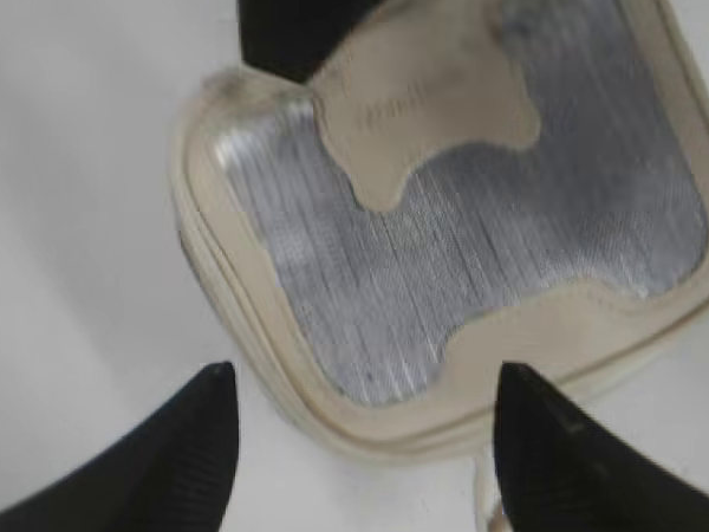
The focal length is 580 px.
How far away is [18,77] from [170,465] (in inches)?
15.13

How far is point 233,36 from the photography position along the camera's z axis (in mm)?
370

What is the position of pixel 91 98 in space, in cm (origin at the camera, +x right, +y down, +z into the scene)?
(-17.0, -10.8, 37.4)

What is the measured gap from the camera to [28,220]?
370 mm

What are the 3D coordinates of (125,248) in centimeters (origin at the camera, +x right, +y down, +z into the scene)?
(-14.3, -1.1, 36.4)

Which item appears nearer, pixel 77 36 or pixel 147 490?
pixel 147 490

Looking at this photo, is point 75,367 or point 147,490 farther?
point 75,367

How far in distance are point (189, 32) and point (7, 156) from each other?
14.2 cm

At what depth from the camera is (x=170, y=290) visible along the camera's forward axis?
360 millimetres

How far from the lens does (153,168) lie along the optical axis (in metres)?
0.367

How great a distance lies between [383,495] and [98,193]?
25.4cm

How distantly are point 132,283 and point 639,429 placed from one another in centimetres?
31.0

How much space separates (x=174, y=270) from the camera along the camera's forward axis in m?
0.361

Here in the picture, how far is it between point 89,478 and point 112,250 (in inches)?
12.28

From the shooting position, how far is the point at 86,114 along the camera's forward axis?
0.374 meters

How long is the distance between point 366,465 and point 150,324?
0.155 m

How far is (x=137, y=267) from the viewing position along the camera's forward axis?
14.29 inches

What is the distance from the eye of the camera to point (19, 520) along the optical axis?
0.222ft

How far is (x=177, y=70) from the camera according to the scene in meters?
0.371

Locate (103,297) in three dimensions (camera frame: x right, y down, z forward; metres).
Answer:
(-0.156, 0.019, 0.363)
